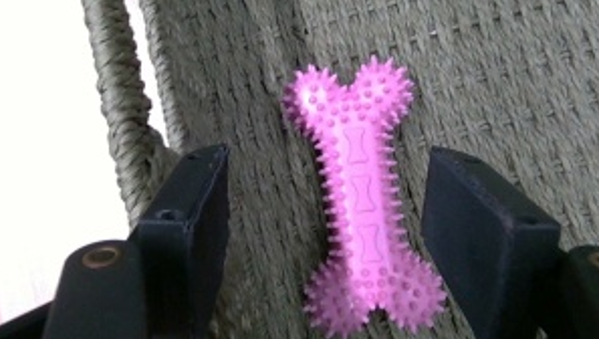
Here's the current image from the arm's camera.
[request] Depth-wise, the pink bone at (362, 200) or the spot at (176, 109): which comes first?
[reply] spot at (176, 109)
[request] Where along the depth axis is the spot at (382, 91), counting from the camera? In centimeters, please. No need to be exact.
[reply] 19
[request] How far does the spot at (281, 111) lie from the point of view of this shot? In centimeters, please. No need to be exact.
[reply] 22
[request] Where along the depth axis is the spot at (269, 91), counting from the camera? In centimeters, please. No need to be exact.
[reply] 22
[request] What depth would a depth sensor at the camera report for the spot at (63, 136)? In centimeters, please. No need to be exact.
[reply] 23
